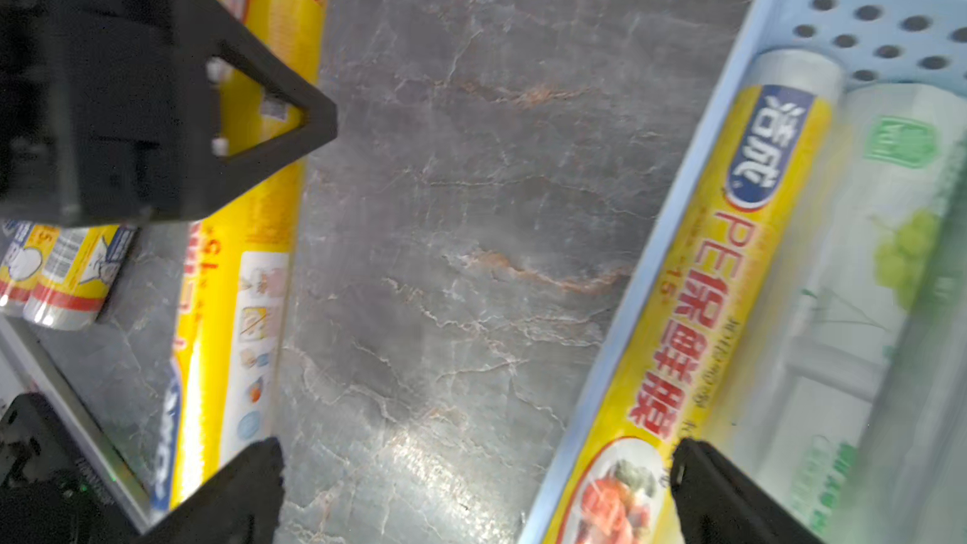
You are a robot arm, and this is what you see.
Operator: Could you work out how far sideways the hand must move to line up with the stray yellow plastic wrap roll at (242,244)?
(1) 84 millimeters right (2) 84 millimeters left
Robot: (2) 84 millimeters left
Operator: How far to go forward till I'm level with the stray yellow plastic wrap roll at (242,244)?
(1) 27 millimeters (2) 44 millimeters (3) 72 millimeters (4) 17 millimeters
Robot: (3) 72 millimeters
